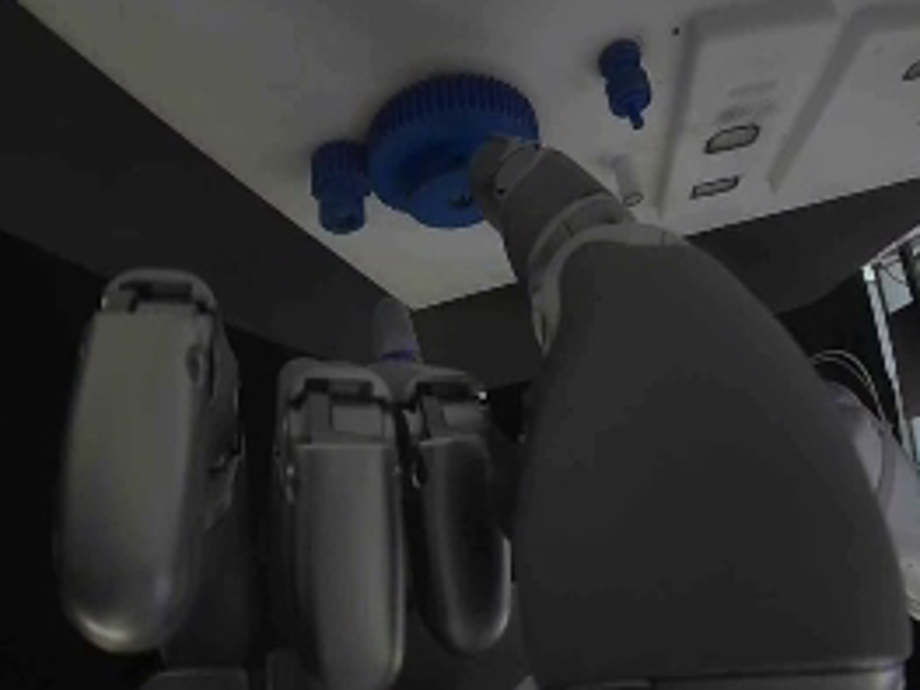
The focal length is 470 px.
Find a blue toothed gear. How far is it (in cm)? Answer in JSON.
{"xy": [421, 145], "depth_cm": 13.9}
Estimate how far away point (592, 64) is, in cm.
13.9
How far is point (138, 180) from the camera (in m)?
0.14
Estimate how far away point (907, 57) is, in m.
0.13
